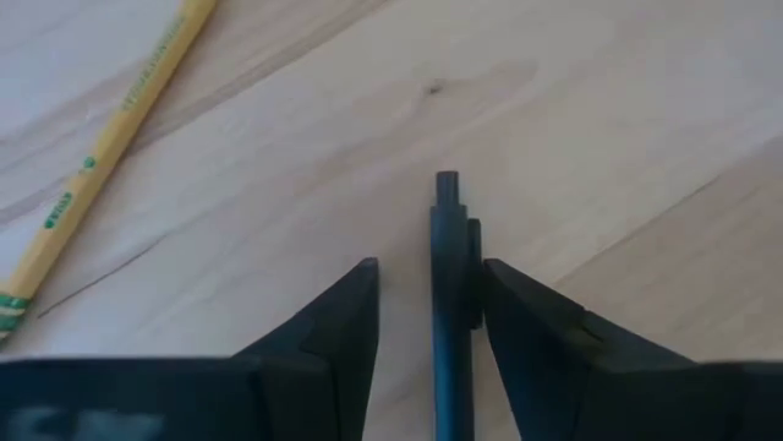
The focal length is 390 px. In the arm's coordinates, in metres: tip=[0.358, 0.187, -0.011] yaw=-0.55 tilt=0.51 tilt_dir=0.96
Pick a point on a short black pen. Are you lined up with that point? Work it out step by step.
Short black pen: at (452, 288)
Where the gripper would land: (429, 287)
Error right in the picture: about 0.005 m
Error up in the picture: about 0.000 m
Picture right, in the arm's axes = (cos(yaw), sin(yaw)) = (cos(-0.55), sin(-0.55)) = (0.853, -0.523)
Picture up, in the arm's axes = (-sin(yaw), cos(yaw)) = (0.523, 0.853)
Move = error right * picture right + error up * picture up = 0.005 * (0.853, -0.523) + 0.000 * (0.523, 0.853) = (0.004, -0.003) m
Target = tip + move = (0.358, 0.187) + (0.004, -0.003) = (0.362, 0.184) m
Distance to move = sqrt(0.004^2 + (-0.003)^2) = 0.005 m
Lined up (within 0.02 m)? 0.005 < 0.02, so yes
